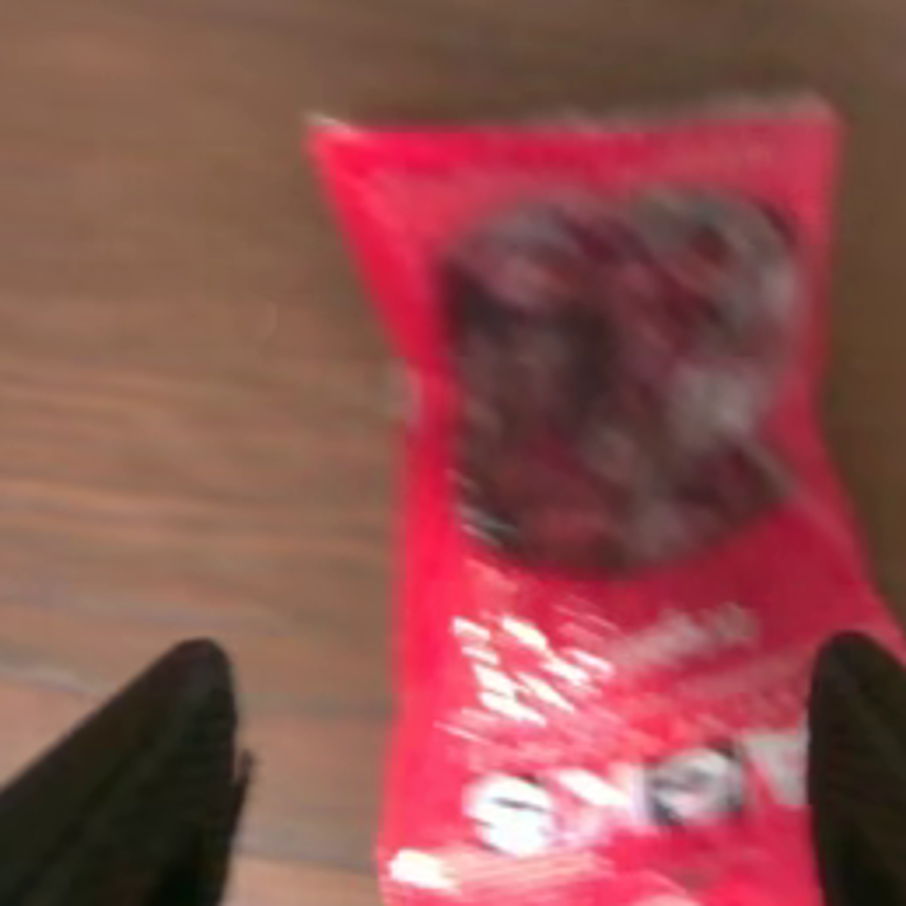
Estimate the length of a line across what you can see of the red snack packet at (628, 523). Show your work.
True size ~ 8.9 cm
Endpoints: (402, 544), (845, 503)
Apparent size = sqrt((845 - 402)**2 + (544 - 503)**2) = 445 px
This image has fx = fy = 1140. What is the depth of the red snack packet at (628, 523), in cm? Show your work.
Distance = focal length * true size / apparent size = 1140 * 8.9 / 445 = 22.8 cm
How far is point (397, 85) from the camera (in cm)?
26.4
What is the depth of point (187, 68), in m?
0.257
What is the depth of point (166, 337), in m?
0.242
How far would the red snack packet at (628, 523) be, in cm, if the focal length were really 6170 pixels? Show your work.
Distance = focal length * true size / apparent size = 6170 * 8.9 / 445 = 123.4 cm
